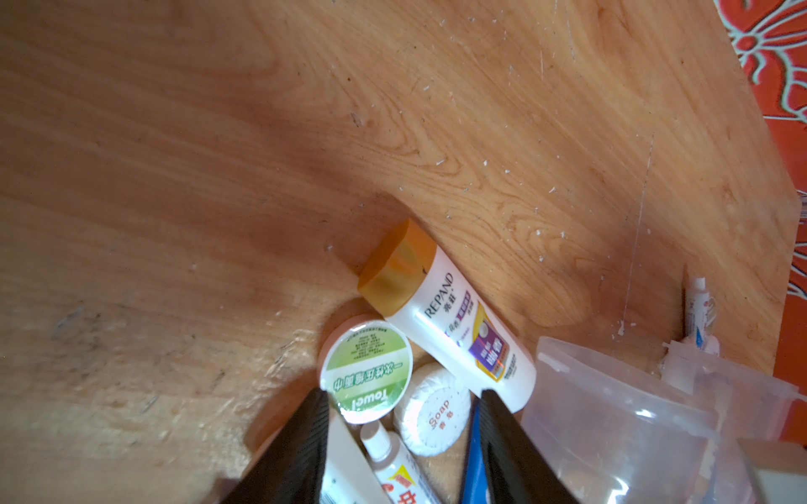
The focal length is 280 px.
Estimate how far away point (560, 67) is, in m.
0.198
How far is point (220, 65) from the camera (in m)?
0.107
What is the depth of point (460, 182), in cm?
16.3
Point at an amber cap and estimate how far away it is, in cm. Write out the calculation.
Location: (399, 263)
Opposite edges: (369, 303), (426, 233)
Size in pixels = √((426 - 369)² + (303 - 233)²) = 90 px
Actual size ≈ 3.9 cm
Depth = focal length × actual size / size in pixels = 280 × 3.9 / 90 = 12.1 cm
